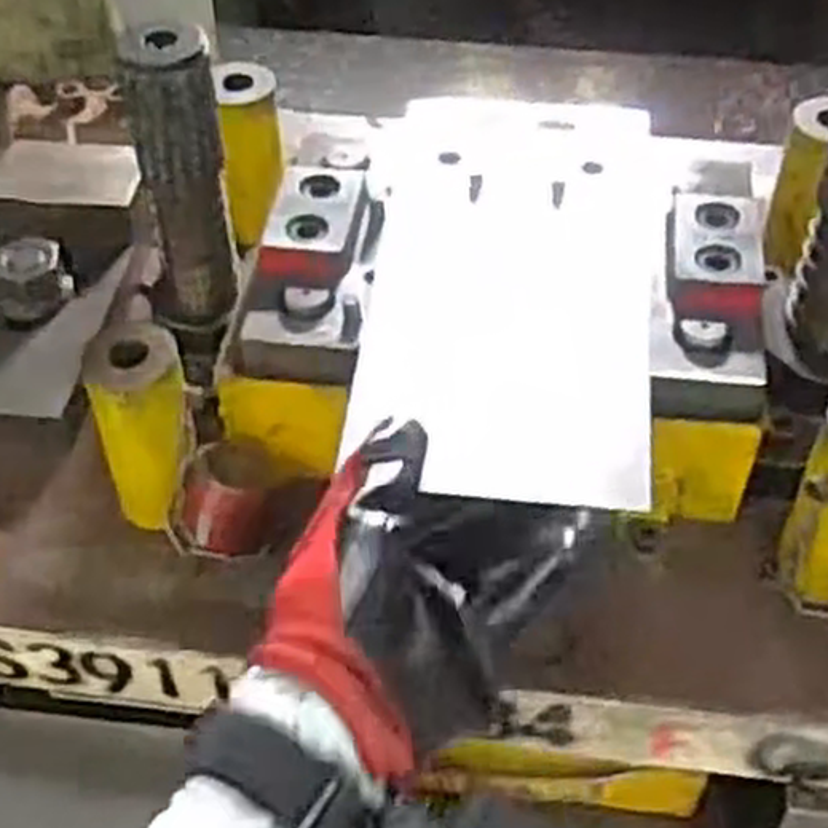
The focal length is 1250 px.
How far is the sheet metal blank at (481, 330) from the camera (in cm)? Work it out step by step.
Edges: (501, 100), (501, 500)
Real span ≈ 18.1 cm
Span in the image = 500 - 100 = 400 px
Depth = focal length × real span / span in the image = 1250 × 18.1 / 400 = 56.6 cm
